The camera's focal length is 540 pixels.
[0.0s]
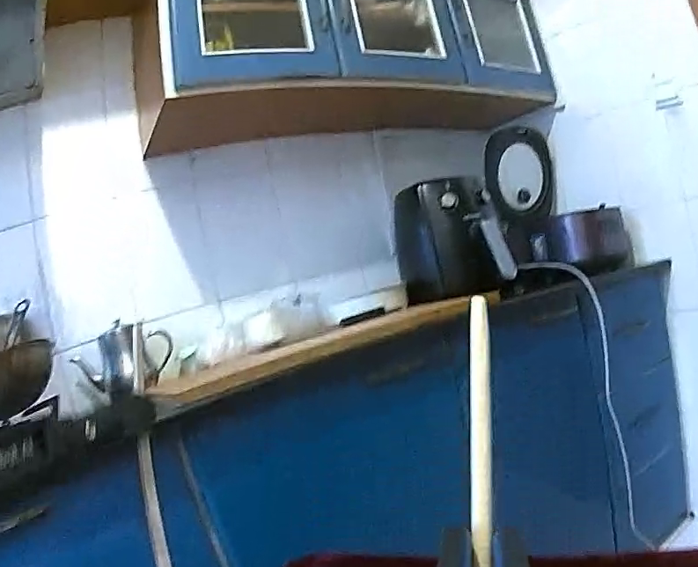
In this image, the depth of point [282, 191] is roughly 136.4 centimetres.
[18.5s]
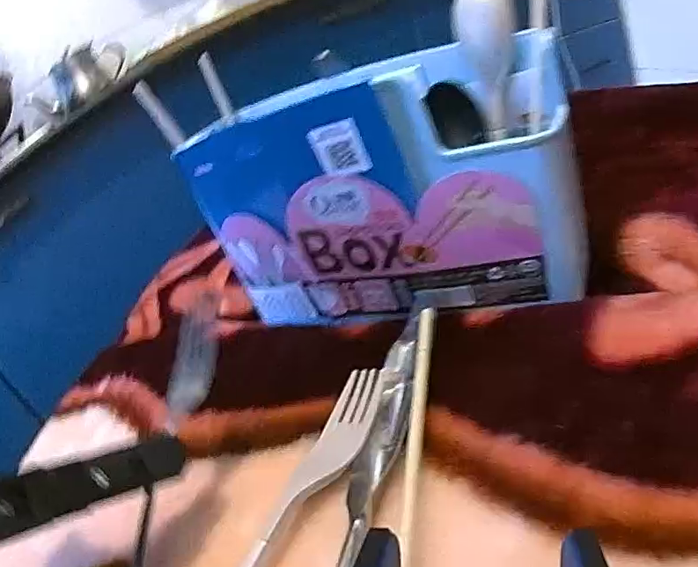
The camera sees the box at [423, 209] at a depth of 22.3 centimetres.
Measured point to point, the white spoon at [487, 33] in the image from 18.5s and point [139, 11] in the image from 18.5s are 116.8 centimetres apart.
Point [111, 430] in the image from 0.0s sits 21.2 centimetres from the camera.
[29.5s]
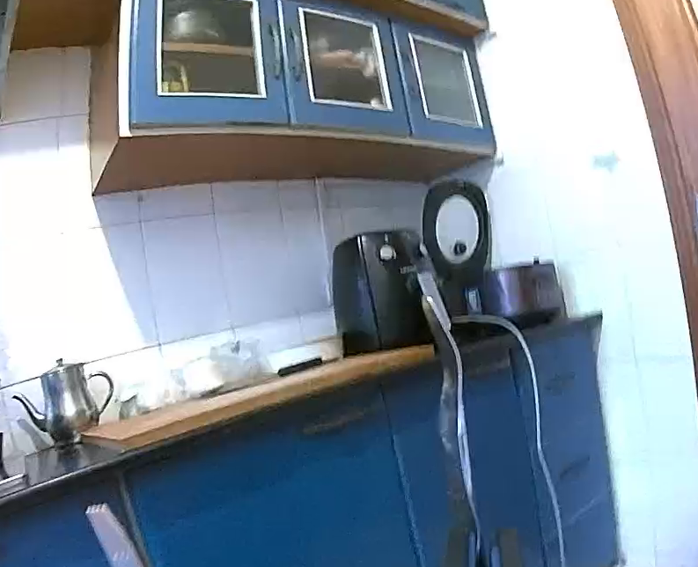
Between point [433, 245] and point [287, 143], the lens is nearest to point [287, 143].
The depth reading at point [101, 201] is 119.4 centimetres.
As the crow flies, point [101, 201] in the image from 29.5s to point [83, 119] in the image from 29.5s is 22.6 centimetres.
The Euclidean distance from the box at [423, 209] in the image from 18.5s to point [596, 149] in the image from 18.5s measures 19.3 centimetres.
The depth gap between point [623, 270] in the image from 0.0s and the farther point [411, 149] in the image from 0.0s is 39.1 centimetres.
